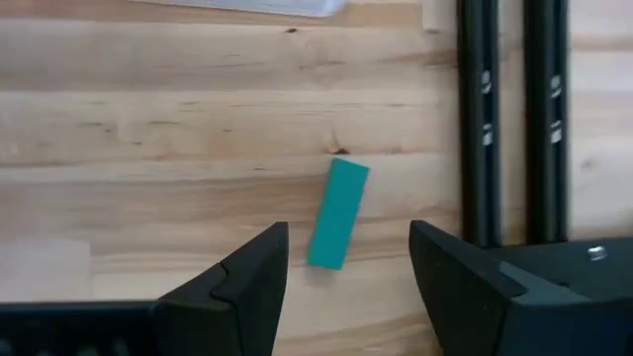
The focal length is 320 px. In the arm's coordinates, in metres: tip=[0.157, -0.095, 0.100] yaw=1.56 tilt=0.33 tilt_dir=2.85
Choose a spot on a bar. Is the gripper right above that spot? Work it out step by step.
Bar: pixel (337, 214)
Where the gripper would land: (324, 199)
Gap right in the picture ≈ 0.008 m
Gap up in the picture ≈ -0.010 m
Picture right, in the arm's axes = (cos(yaw), sin(yaw)) = (cos(1.56), sin(1.56)) = (0.011, 1.000)
Picture up, in the arm's axes = (-sin(yaw), cos(yaw)) = (-1.000, 0.011)
Move = gap right × picture right + gap up × picture up = 0.008 × (0.011, 1.000) + (-0.010) × (-1.000, 0.011) = (0.010, 0.008) m
New position = tip + move = (0.157, -0.095) + (0.010, 0.008) = (0.167, -0.087) m
Length of the move = √(0.010² + 0.008²) = 0.013 m
Lined up (within 0.02 m)? 0.013 < 0.02, so yes
